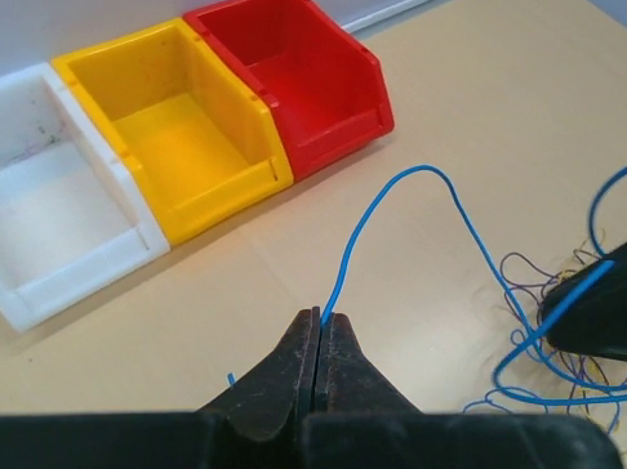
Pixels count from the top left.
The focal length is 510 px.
Q: please estimate depth for the surface at <278, 284>
(A) 11.6 centimetres
(B) 42.3 centimetres
(C) 17.8 centimetres
(D) 27.4 centimetres
A: B
Q: Judging from the image, how far is the surface at <563, 14> from the surface at <30, 12>?
(A) 27.8 centimetres
(B) 62.1 centimetres
(C) 18.6 centimetres
(D) 41.6 centimetres
A: B
Q: Can you measure the surface at <278, 284> to the surface at <151, 248>?
(A) 1.8 centimetres
(B) 10.3 centimetres
(C) 3.2 centimetres
(D) 5.7 centimetres
A: B
Q: Determine whether the surface at <30, 12> is located at a distance greater than 20 centimetres from the camera.
(A) No
(B) Yes
A: B
Q: Tell me which of the surface at <563, 14> and the surface at <151, 248> is more distant from the lens.
(A) the surface at <563, 14>
(B) the surface at <151, 248>
A: A
Q: What's the depth to the surface at <120, 178>?
(A) 37.2 centimetres
(B) 24.5 centimetres
A: A
Q: What's the 3D distance the surface at <32, 99> to the surface at <418, 380>?
(A) 57.0 centimetres
(B) 38.7 centimetres
A: B
